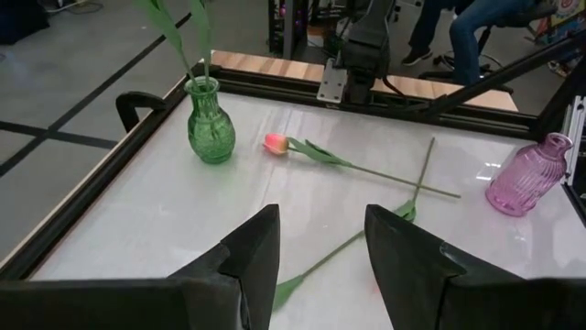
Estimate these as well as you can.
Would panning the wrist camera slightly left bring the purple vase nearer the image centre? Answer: No.
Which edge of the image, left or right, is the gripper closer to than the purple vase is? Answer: Left.
